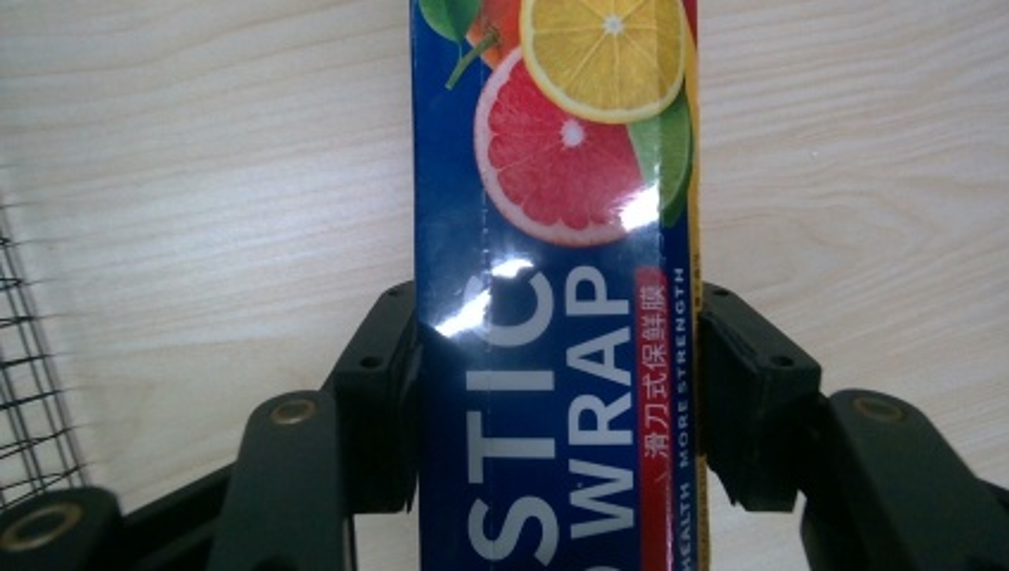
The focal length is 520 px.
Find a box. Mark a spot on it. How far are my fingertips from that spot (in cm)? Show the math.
Where the fingertips would meet: at (548, 320), depth ≈ 11.4 cm
Box: at (555, 79), depth ≈ 8.3 cm
Forward = object depth − fingertip depth = 8.3 − 11.4 = -3.1 cm
Right of the fingertips ≈ -0.1 cm
Down from the fingertips ≈ -4.0 cm
Straight-line distance = √(forward² + right² + down²) = √((-3.1)² + (-0.1)² + (-4.0)²) = 5.1 cm
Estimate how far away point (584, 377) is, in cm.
8.1
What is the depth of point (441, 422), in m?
0.082
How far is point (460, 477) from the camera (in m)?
0.081
